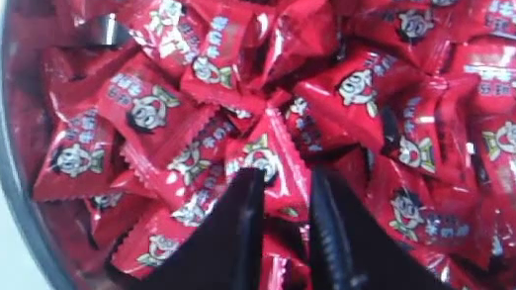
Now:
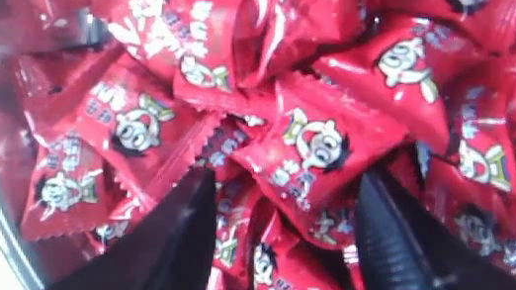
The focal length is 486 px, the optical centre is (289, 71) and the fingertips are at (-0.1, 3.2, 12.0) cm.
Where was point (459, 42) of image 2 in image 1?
[402, 67]
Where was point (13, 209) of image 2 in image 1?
[26, 174]
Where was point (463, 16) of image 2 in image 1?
[408, 45]
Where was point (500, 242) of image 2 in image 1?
[424, 217]
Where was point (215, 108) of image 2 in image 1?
[211, 101]
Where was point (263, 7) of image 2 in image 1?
[264, 26]
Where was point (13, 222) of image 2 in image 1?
[26, 185]
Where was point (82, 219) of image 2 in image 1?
[86, 186]
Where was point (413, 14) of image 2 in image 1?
[372, 43]
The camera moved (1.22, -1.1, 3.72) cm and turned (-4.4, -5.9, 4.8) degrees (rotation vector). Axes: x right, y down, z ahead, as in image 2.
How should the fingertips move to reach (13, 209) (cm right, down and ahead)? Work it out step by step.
Same point in image 1: (26, 174)
Lens distortion: small
With the camera's turn undone = (26, 174) rotated by (4.4, 5.9, -4.8) degrees = (98, 150)
Disparity in x = 98 - 13 = 85 px
Pixels from centre = 98 - 289 = -191 px
Depth = (focal length · move right - pixels from centre · move ahead) / disparity = (486 · 1.22 - (-191) · 3.72) / 85 = (592.92 - (-710.52)) / 85 = 1303.44 / 85 = 15.3 cm
Right of the camera = (x - centre x) · depth / focal length = (13 - 289) · 15.3 / 486 = -8.7 cm
Down from the camera = (y - centre y) · depth / focal length = (209 - 71) · 15.3 / 486 = 4.3 cm
From the fingertips = (right, down, depth) - fingertips = (-8.7, 4.3, 15.3) - (-0.1, 3.2, 12.0) = (-8.6, 1.1, 3.3) cm
Between the fingers? no
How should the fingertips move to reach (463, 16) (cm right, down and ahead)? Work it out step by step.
Same point in image 1: (408, 45)
Lens distortion: small
With the camera's turn undone = (408, 45) rotated by (4.4, 5.9, -4.8) degrees = (459, -7)
Disparity in y = -7 - 16 = -23 px
Pixels from centre = -7 - 71 = -78 px
Depth = (focal length · move down - pixels from centre · move ahead) / disparity = (486 · (-1.1) - (-78) · 3.72) / (-23) = (-534.6 - (-290.16)) / (-23) = -244.44 / (-23) = 10.6 cm
Right of the camera = (x - centre x) · depth / focal length = (463 - 289) · 10.6 / 486 = 3.8 cm
Down from the camera = (y - centre y) · depth / focal length = (16 - 71) · 10.6 / 486 = -1.2 cm
From the fingertips = (right, down, depth) - fingertips = (3.8, -1.2, 10.6) - (-0.1, 3.2, 12.0) = (3.9, -4.4, -1.4) cm
Between the fingers? no
